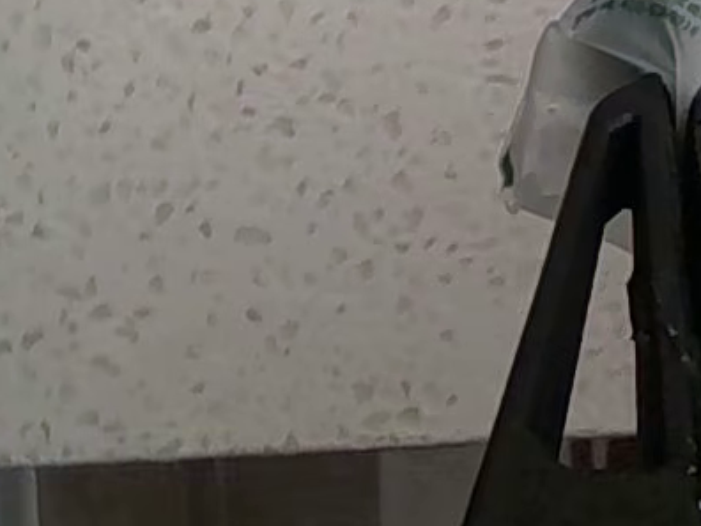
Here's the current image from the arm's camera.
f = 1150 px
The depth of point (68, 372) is 26 centimetres.
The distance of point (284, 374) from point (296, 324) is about 1 centimetre.
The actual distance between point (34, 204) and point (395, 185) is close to 7 centimetres.
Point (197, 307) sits 25 centimetres from the camera.
